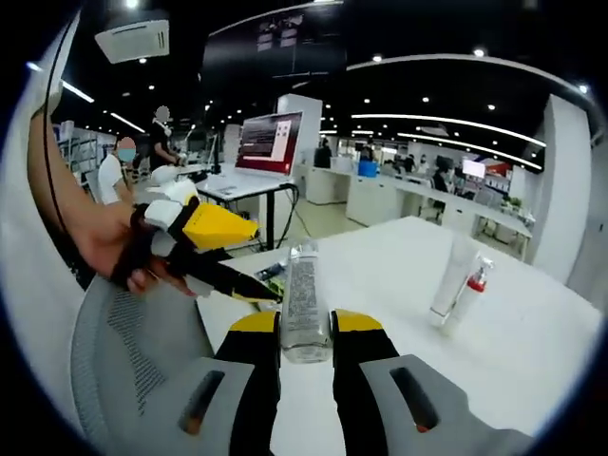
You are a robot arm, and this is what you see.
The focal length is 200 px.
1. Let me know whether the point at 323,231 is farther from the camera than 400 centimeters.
No
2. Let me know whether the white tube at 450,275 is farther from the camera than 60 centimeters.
No
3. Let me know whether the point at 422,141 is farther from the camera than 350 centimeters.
Yes
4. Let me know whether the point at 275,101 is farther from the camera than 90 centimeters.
No
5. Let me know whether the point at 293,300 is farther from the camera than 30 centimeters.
No
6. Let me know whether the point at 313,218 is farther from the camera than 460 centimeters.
No
